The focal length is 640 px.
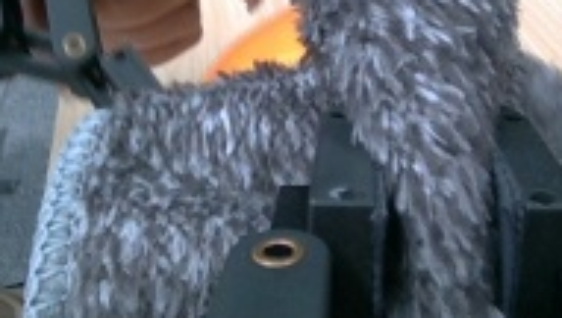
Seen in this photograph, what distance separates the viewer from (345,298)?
0.246 feet

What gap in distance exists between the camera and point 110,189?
9.0cm

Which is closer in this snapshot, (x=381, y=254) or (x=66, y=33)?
(x=381, y=254)

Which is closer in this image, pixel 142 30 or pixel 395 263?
pixel 395 263

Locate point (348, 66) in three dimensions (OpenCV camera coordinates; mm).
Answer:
(9, -13, 86)

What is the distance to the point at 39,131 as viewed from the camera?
1598 mm

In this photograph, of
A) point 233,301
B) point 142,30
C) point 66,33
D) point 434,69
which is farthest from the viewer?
point 142,30

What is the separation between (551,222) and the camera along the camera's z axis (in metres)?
0.07

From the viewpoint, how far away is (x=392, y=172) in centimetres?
8.1

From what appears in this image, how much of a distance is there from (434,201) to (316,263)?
2.0 cm

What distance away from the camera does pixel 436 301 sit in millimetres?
76

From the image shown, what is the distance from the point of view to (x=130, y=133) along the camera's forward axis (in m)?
0.10

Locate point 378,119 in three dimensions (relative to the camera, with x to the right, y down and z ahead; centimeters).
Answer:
(1.3, -0.5, 8.3)

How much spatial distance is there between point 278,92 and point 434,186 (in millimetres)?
30

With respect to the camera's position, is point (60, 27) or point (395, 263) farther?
point (60, 27)

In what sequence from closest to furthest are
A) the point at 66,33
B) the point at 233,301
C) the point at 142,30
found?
the point at 233,301 < the point at 66,33 < the point at 142,30

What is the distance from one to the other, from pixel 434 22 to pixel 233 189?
3.6cm

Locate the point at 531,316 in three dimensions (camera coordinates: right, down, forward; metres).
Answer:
(0.030, 0.019, 0.075)

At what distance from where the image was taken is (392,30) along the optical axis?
0.08 meters

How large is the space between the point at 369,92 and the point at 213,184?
0.03m

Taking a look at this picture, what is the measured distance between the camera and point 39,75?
164mm
